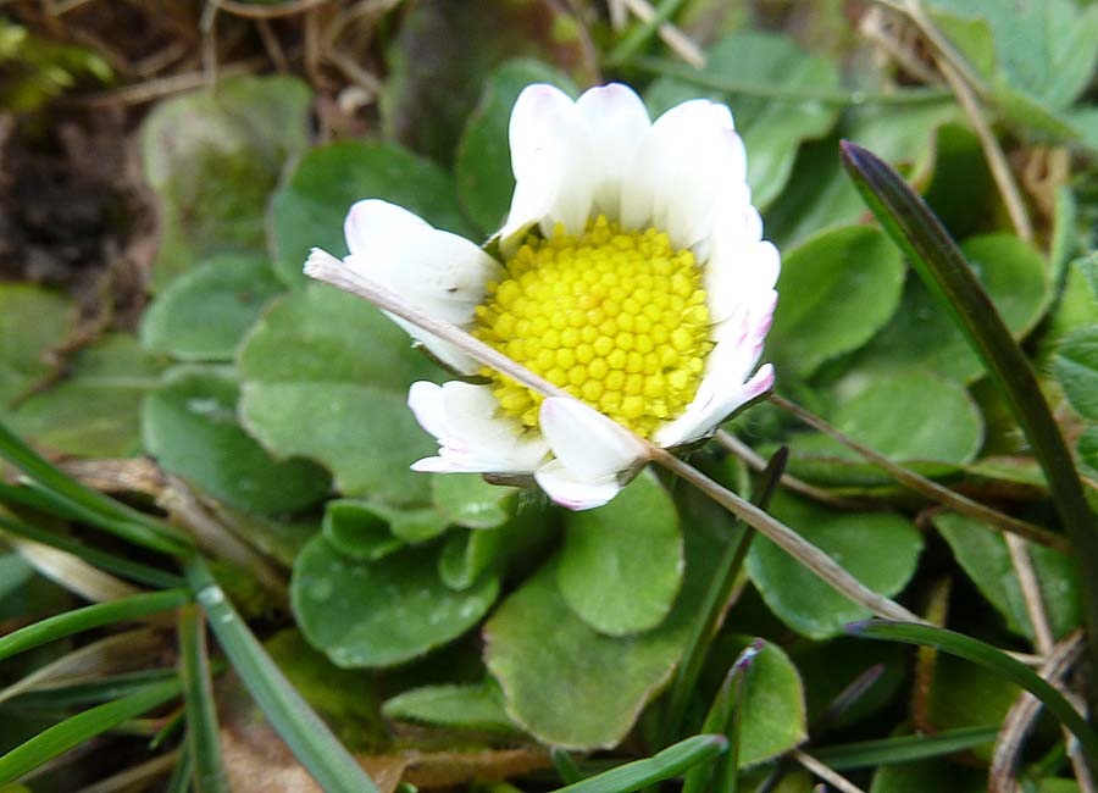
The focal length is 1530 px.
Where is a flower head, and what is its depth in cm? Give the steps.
Position in the image: (588, 293)
Opposite edges: (438, 469), (731, 117)
Size in pixels = sqrt((731 - 438)**2 + (469 - 117)**2) = 458 px
Real size ~ 1.6 cm
Distance = focal length * real size / size in pixels = 1530 * 1.6 / 458 = 5.3 cm
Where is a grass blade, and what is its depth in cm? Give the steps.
Position in the image: (717, 603)
Opposite edges: (664, 742), (783, 447)
Size in pixels = sqrt((783 - 664)**2 + (742 - 447)**2) = 318 px
Real size ~ 1.1 cm
Distance = focal length * real size / size in pixels = 1530 * 1.1 / 318 = 5.3 cm
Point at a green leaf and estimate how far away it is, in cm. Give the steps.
Position in the image: (337, 392)
Opposite edges: (273, 306), (422, 504)
Size in pixels = sqrt((422 - 273)**2 + (504 - 306)**2) = 248 px
Real size ~ 1.0 cm
Distance = focal length * real size / size in pixels = 1530 * 1.0 / 248 = 6.2 cm
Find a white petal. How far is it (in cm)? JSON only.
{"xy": [421, 270], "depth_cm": 5.3}
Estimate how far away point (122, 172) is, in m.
0.077
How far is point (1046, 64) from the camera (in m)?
0.066
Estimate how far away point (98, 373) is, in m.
0.072
